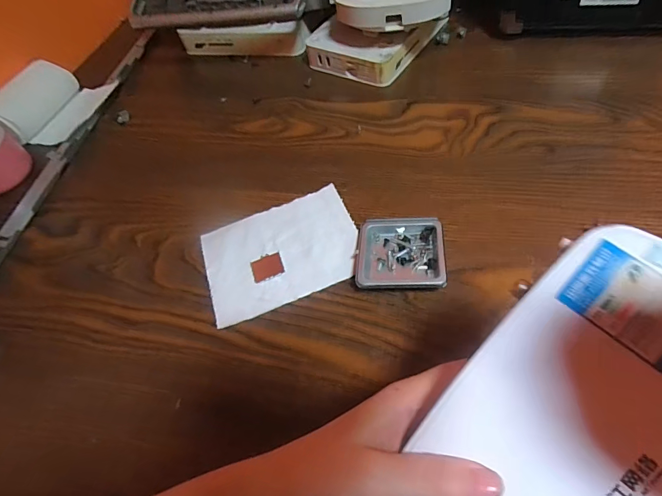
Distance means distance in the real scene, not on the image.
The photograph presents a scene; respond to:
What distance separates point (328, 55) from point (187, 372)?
37.6cm

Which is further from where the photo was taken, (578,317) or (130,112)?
(130,112)

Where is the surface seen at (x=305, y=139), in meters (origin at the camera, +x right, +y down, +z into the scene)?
(-0.026, -0.115, 0.423)

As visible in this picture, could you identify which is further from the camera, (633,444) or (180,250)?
(180,250)

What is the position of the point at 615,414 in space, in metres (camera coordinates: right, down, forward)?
(0.107, 0.063, 0.140)

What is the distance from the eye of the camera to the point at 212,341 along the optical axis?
1.053ft

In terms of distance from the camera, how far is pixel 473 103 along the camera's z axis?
0.42 meters

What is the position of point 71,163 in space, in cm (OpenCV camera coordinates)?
(-28.0, -9.2, 45.8)

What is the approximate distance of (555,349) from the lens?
14.9cm

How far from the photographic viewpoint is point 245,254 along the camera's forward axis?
1.168ft

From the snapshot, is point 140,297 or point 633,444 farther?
point 140,297

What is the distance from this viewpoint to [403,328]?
29.4cm

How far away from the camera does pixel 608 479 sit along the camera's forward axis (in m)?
0.14

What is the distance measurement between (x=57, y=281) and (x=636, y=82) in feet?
2.05

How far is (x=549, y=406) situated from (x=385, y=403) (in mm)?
70

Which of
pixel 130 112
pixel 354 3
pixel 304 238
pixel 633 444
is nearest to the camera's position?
pixel 633 444

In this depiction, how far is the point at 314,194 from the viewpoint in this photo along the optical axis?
38.2 centimetres

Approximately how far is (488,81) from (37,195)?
0.51m

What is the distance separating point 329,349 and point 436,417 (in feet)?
0.47

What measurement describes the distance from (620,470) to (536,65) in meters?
0.46

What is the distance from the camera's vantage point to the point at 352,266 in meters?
0.33

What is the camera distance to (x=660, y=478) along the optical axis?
0.13 meters

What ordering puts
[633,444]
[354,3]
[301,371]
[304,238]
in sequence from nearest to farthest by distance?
[633,444]
[301,371]
[304,238]
[354,3]
